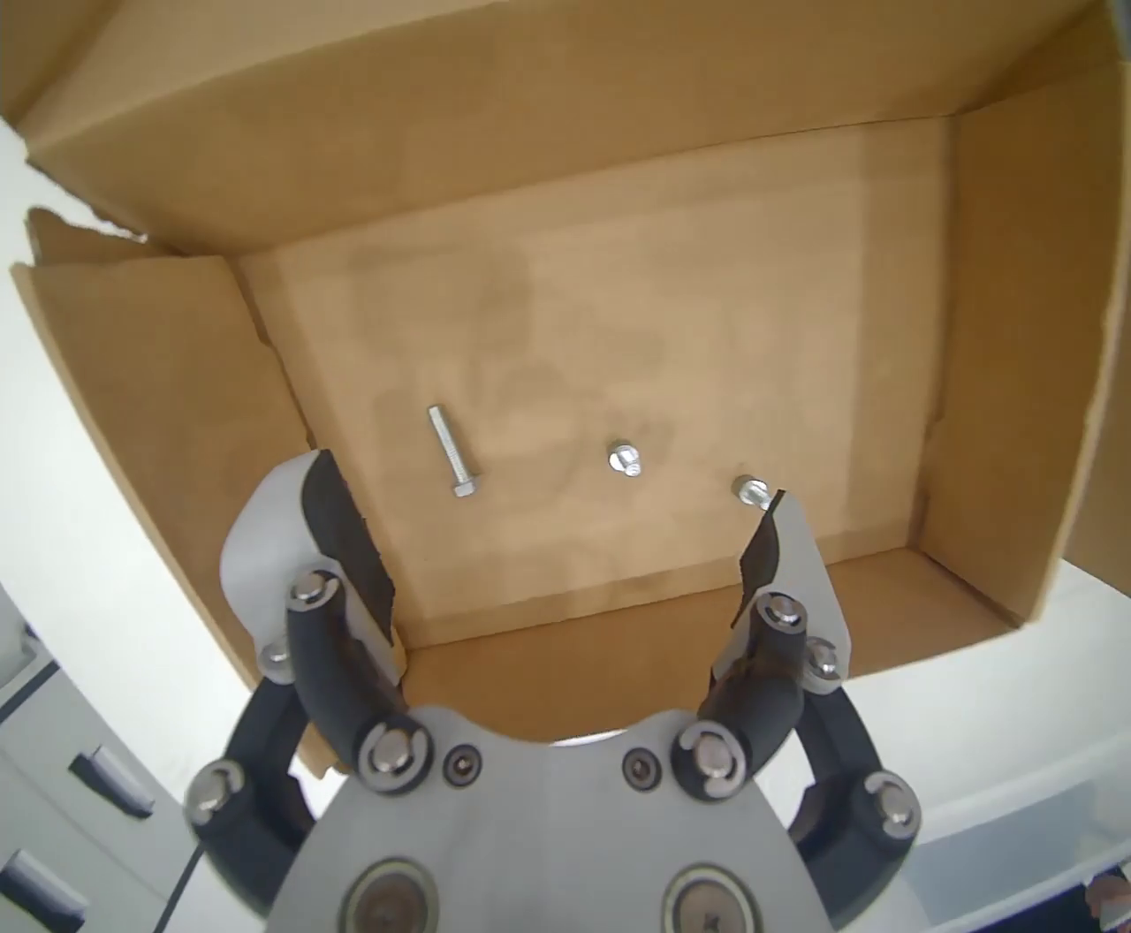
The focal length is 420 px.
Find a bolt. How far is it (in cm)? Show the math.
Location: (465, 484)
Endpoints: (438, 405), (467, 494)
Apparent span = sqrt((467 - 438)**2 + (494 - 405)**2) = 94 px
Actual span ~ 4.1 cm
Distance = focal length * actual span / apparent span = 420 * 4.1 / 94 = 18.3 cm
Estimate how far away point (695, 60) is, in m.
0.111
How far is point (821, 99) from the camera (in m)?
0.134
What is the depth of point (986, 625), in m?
0.175
